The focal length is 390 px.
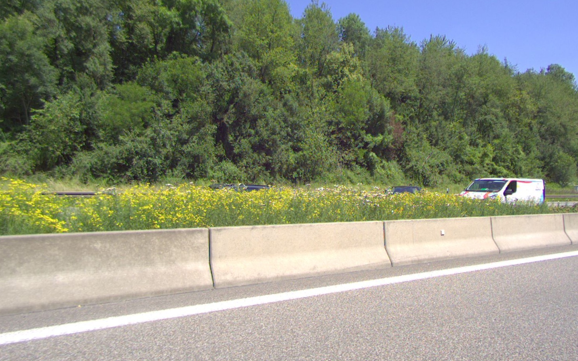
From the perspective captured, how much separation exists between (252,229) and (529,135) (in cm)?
7240

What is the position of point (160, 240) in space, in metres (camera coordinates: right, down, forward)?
(-1.77, 0.80, 5.30)

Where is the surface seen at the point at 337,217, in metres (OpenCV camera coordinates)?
(0.89, 0.67, 7.30)

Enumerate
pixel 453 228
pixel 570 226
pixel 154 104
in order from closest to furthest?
pixel 453 228, pixel 570 226, pixel 154 104

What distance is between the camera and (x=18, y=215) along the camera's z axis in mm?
4803

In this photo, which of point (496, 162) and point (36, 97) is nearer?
point (36, 97)

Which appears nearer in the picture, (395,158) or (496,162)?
(395,158)

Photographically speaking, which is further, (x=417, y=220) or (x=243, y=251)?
(x=417, y=220)

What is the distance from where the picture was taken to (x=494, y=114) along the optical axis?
216ft

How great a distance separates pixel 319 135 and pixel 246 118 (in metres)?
7.38

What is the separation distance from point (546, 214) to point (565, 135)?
78.0 metres

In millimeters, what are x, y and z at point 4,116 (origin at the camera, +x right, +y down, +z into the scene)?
(-22396, -4883, 30108)

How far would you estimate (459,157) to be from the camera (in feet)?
189

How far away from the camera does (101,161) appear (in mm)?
29488

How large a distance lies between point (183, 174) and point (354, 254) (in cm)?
2710

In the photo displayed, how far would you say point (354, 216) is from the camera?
7.74 m

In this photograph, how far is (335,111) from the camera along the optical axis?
1744 inches

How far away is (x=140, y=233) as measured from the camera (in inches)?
201

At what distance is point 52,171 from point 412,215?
1122 inches

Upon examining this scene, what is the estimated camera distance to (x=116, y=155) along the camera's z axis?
29.5 m

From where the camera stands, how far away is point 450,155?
189 ft

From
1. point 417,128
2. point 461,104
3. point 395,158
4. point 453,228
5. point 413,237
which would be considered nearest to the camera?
point 413,237

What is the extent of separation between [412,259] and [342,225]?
5.69 ft
